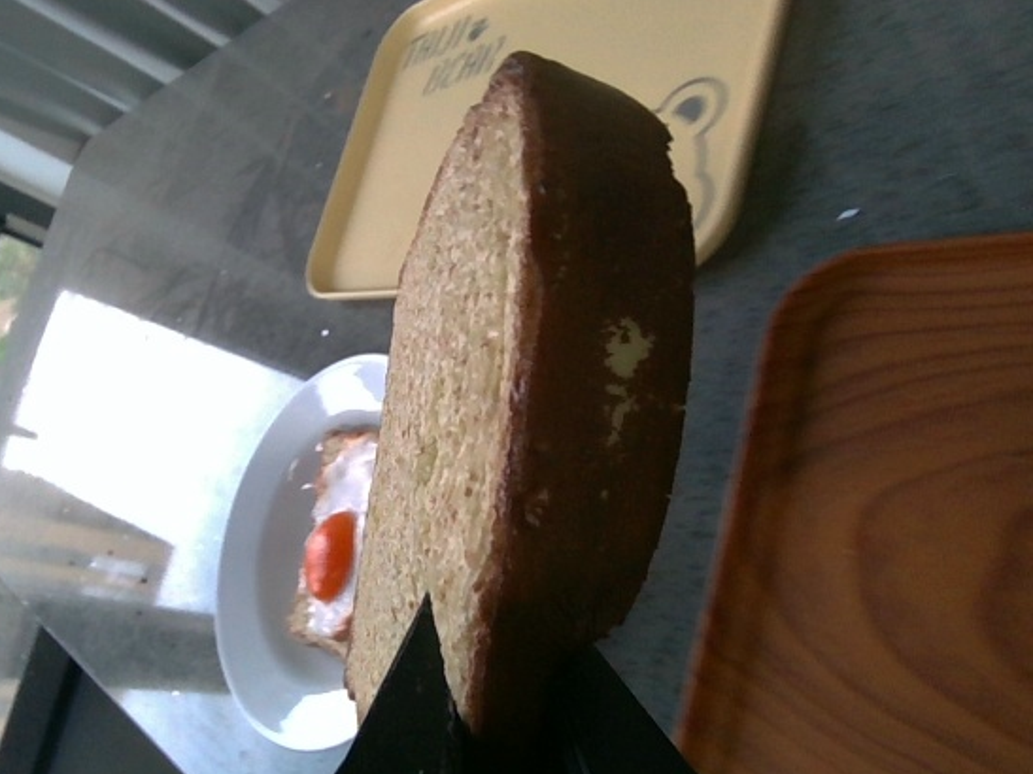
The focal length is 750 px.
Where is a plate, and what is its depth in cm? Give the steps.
Position in the image: (284, 680)
Edge pixels: (279, 744), (310, 379)
Span in pixels = sqrt((310 - 279)^2 + (744 - 379)^2) = 366 px
Real span: about 19.3 cm
Depth = focal length * real span / span in pixels = 750 * 19.3 / 366 = 39.5 cm
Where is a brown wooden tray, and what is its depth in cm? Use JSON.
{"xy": [858, 708], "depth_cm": 21.4}
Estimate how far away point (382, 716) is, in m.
0.070
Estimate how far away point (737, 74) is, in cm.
31.2
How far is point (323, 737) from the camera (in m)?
0.322
